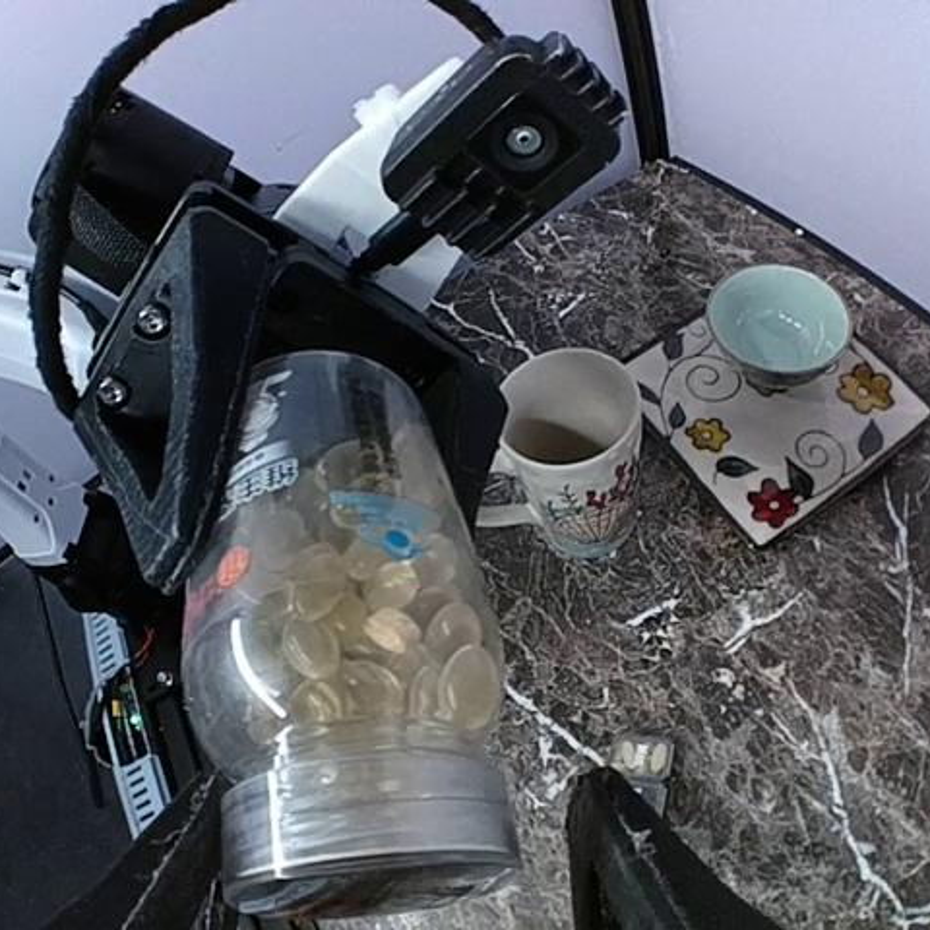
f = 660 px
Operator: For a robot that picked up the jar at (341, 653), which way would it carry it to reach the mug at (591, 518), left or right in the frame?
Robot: Right
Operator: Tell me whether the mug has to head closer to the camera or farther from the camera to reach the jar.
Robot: Closer
